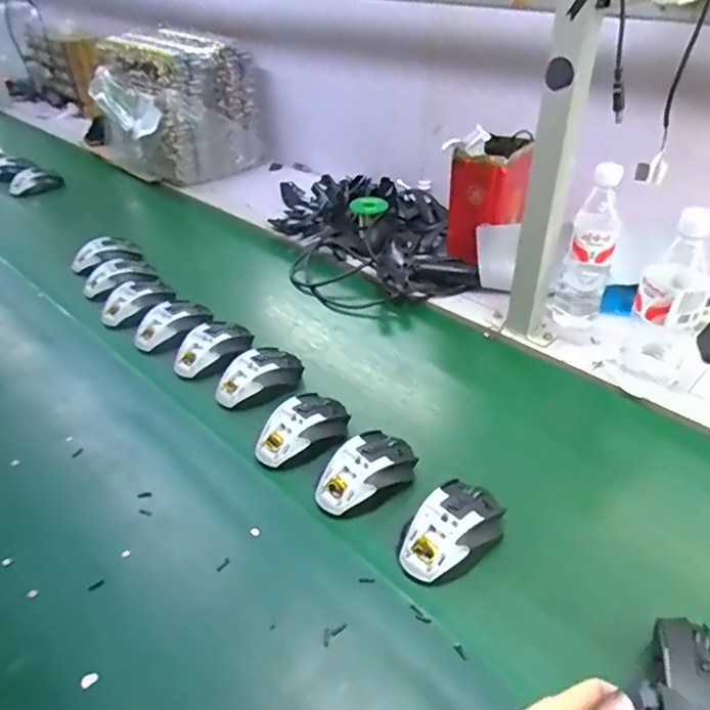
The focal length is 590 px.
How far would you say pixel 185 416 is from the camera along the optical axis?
71.7cm

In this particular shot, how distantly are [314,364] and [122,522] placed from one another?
30.9cm

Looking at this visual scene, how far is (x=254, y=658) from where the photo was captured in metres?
0.47

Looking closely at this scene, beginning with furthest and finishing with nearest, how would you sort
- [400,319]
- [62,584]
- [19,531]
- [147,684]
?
[400,319], [19,531], [62,584], [147,684]

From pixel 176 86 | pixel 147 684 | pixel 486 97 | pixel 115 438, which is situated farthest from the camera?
pixel 176 86

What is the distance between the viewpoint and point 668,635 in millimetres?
455

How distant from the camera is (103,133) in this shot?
1446mm

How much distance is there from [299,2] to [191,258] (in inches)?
22.75

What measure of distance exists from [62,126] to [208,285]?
3.403ft

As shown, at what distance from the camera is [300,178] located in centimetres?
134.4

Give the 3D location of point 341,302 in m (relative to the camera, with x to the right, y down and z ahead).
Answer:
(-0.022, -0.083, 0.925)

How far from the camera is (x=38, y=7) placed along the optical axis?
1.39 m

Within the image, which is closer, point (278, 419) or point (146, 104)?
point (278, 419)

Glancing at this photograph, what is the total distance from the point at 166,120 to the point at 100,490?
0.87 meters

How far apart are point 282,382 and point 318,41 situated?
2.951 ft

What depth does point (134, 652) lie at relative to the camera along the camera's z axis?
0.47 m

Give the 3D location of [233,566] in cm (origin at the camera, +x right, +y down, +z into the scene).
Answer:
(-11.1, 19.3, 53.6)

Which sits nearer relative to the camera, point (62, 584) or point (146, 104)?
point (62, 584)

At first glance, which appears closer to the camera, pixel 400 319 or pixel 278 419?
pixel 278 419

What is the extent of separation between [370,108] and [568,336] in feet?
2.61

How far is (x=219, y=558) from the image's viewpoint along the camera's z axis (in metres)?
0.54

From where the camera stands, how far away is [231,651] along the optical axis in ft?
1.56

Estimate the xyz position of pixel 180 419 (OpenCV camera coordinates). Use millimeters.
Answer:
(-213, 79, 714)
